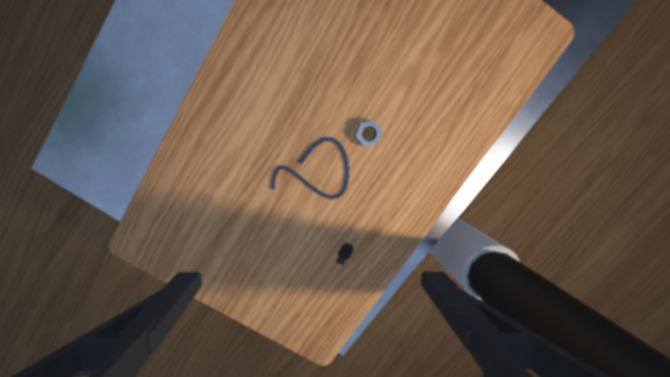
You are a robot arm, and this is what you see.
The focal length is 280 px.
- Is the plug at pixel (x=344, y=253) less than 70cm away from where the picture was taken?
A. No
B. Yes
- B. Yes
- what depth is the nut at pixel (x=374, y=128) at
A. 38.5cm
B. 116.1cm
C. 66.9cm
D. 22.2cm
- A. 38.5cm
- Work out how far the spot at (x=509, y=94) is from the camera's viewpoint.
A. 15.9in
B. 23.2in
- A. 15.9in
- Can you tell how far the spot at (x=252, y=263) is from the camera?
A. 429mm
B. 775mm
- A. 429mm
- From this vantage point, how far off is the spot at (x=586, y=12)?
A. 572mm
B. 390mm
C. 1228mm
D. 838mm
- B. 390mm
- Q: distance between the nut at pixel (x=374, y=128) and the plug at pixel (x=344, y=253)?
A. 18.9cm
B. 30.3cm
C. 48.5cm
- A. 18.9cm
